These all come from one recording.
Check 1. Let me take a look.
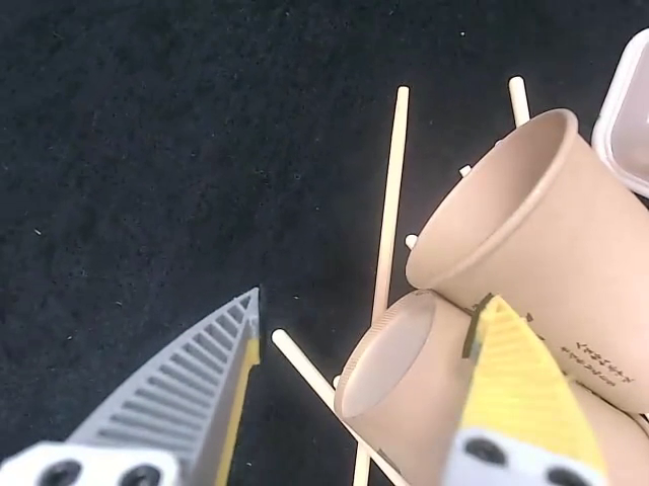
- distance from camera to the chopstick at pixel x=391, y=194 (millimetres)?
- 194 mm
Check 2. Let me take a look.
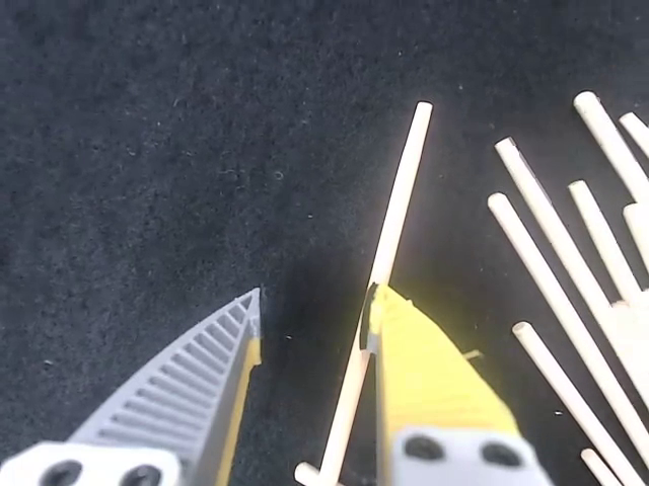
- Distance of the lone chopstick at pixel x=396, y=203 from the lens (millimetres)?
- 142 mm
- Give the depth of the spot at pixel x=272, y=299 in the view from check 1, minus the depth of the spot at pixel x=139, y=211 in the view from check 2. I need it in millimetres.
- 51 mm
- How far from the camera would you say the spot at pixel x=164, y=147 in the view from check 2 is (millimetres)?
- 138 mm
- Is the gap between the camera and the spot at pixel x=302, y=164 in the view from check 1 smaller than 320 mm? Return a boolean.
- true
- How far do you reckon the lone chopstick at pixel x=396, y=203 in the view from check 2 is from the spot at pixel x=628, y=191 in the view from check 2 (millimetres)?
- 77 mm
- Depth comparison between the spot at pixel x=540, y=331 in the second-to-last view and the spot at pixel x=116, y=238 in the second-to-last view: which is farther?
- the spot at pixel x=116, y=238 in the second-to-last view
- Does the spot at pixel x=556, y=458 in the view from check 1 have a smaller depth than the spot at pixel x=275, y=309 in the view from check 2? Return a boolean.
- true
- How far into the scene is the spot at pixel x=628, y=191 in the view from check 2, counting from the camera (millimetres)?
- 150 mm
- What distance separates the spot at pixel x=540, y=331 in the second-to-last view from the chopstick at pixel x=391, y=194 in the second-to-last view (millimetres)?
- 81 mm
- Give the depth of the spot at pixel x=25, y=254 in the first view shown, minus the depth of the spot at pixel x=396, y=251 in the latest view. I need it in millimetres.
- 37 mm
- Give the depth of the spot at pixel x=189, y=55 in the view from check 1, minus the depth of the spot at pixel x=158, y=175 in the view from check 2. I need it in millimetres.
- 50 mm
